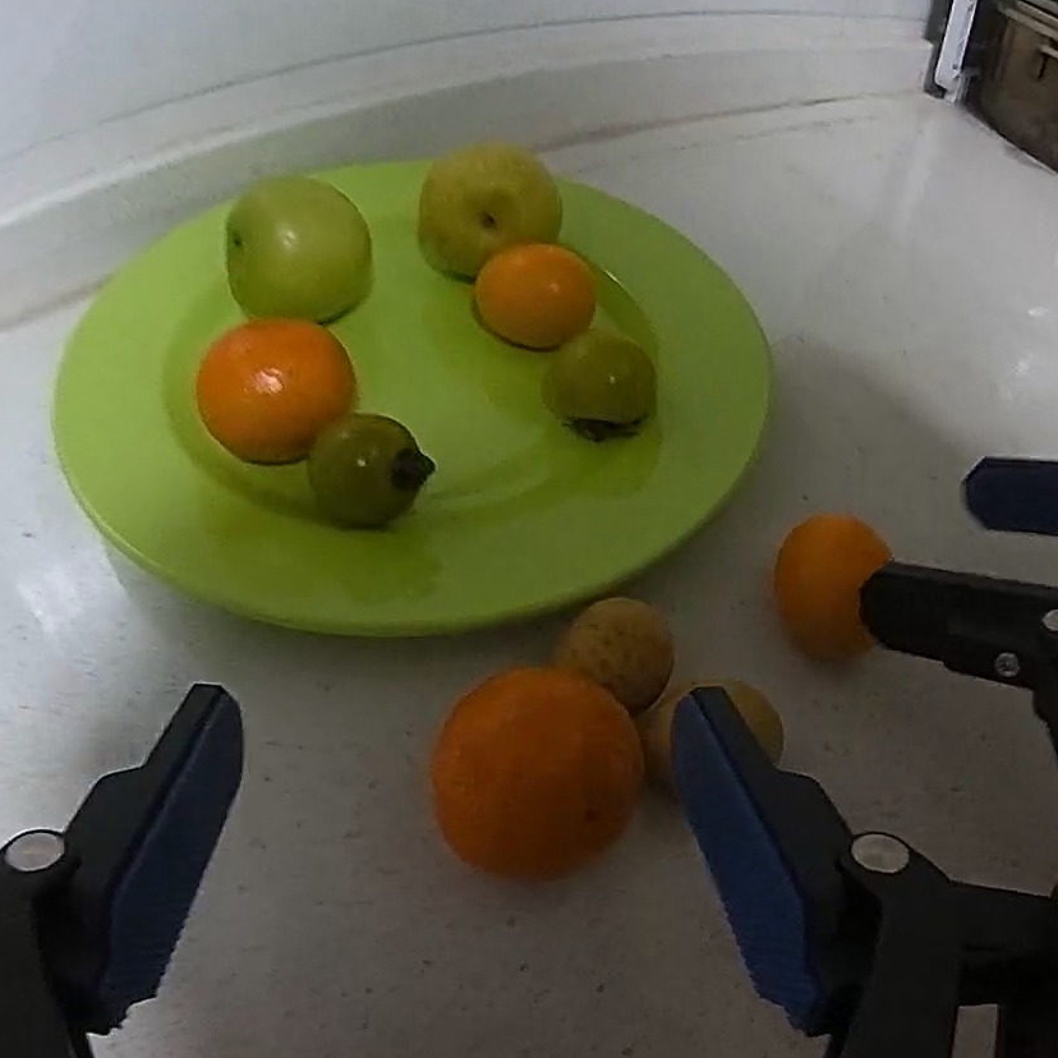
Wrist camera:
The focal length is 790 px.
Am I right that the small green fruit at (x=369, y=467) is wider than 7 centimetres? nope
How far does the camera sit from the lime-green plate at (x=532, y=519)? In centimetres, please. 19.3 centimetres
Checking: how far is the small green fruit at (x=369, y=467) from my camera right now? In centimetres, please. 18.2 centimetres
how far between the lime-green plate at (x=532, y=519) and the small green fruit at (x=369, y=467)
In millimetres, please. 42 millimetres
